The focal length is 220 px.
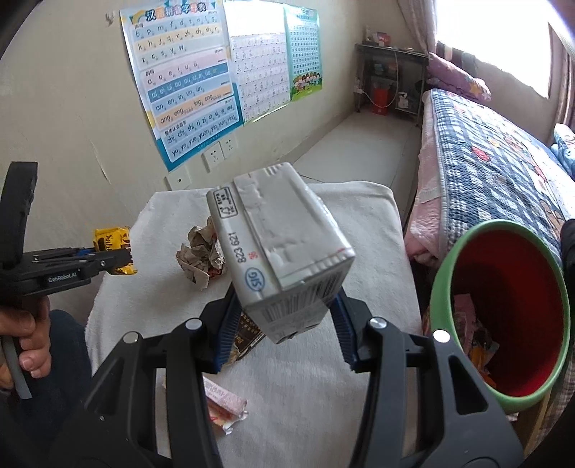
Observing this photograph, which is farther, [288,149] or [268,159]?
[288,149]

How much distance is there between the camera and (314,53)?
1.050 m

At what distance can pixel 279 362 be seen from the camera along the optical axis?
225 mm

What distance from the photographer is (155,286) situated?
30.6 centimetres

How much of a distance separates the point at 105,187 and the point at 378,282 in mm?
705

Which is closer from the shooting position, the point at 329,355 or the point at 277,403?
the point at 277,403

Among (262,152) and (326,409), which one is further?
(262,152)

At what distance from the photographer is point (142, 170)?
569mm

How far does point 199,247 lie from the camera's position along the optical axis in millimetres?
296

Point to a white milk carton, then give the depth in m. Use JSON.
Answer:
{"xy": [277, 248], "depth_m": 0.066}

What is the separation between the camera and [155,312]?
0.901 feet

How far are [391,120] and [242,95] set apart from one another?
1.625 metres

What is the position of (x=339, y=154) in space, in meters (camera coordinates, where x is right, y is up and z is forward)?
(0.347, 0.470, 1.368)

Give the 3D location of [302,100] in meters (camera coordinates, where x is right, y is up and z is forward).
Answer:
(0.100, 0.748, 1.167)

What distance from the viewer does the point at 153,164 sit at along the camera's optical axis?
597 millimetres

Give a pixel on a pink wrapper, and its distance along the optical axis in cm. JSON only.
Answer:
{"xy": [223, 403], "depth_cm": 16.4}

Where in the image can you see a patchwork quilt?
[496, 151]

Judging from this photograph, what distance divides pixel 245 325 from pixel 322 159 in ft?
4.078

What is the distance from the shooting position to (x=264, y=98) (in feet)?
2.950

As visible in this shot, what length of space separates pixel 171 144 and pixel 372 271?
2.254 feet
